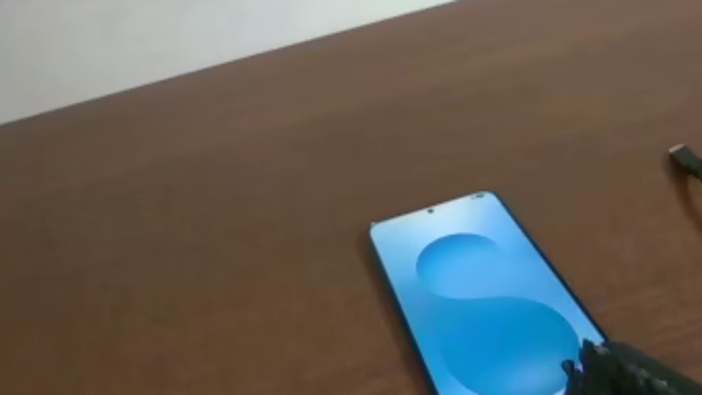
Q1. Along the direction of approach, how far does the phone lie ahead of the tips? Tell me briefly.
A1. 6.4 in from the fingertips.

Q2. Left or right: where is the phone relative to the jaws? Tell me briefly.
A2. The phone? right.

